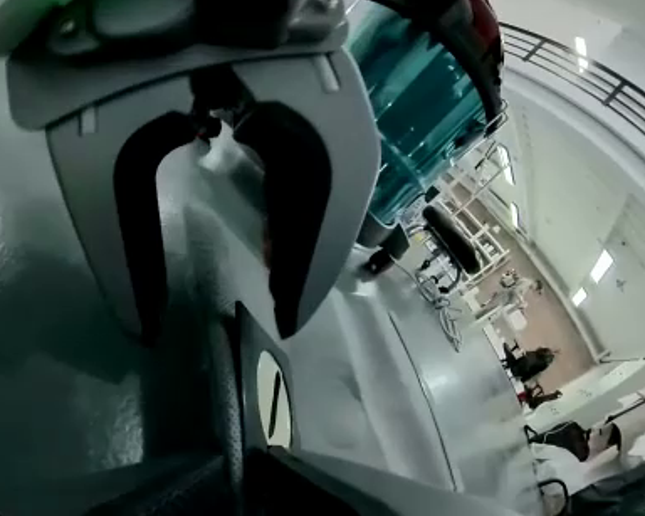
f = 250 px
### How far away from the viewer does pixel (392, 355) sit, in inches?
I'd say 13.9 inches.

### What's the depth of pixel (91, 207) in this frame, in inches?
Its depth is about 3.1 inches.

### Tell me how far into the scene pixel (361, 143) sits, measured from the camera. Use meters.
Roughly 0.116 meters from the viewpoint.

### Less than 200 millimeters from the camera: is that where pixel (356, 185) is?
Yes

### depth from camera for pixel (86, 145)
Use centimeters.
I'd estimate 7.0 centimeters.

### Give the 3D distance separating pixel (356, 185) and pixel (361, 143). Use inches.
Close to 0.7 inches.

